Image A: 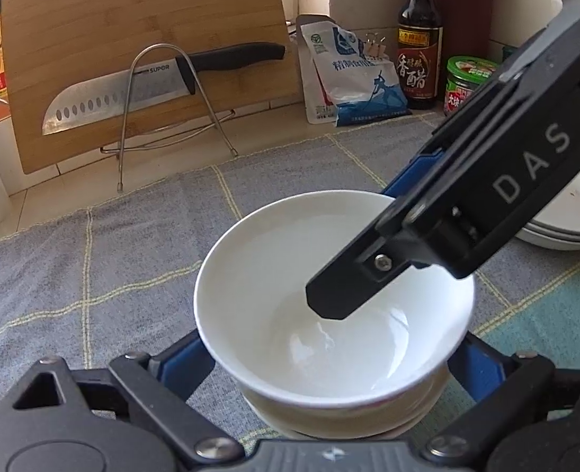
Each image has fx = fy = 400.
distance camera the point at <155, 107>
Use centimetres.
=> The camera is 41.9 cm from the point at <155, 107>.
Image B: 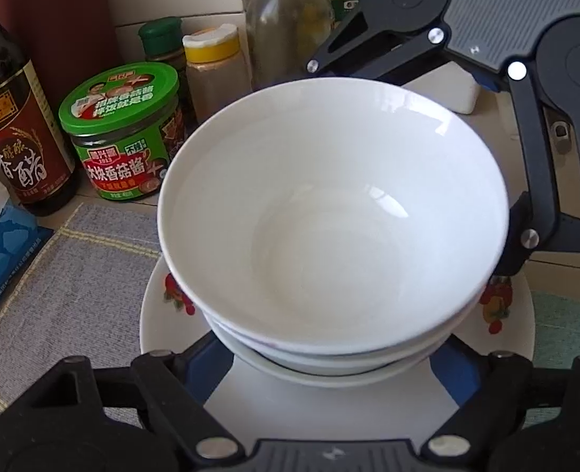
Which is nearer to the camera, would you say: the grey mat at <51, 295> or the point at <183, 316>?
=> The point at <183, 316>, by the look of it.
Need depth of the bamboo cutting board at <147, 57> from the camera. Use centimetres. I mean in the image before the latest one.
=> About 39.6 cm from the camera.
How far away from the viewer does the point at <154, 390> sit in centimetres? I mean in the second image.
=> I'd estimate 7.8 cm.
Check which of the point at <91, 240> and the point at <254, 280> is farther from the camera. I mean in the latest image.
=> The farther one is the point at <91, 240>.
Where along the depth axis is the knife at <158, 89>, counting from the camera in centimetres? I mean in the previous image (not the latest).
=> The knife at <158, 89> sits about 41.2 cm away.
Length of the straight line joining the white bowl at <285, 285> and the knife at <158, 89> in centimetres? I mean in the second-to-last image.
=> I'd say 33.1 cm.
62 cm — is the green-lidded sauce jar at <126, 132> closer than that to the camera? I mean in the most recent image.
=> Yes
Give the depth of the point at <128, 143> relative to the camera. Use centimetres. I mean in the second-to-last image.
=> That's 50.5 cm.
